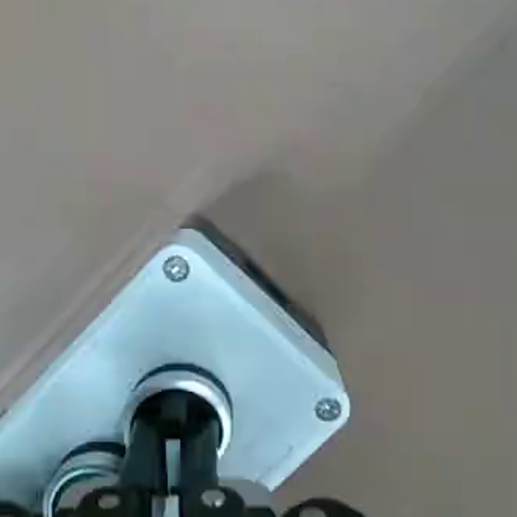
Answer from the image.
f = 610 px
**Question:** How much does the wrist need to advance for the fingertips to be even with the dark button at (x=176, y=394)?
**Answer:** Still 0.5 centimeters.

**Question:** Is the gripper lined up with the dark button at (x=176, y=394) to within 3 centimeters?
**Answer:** yes

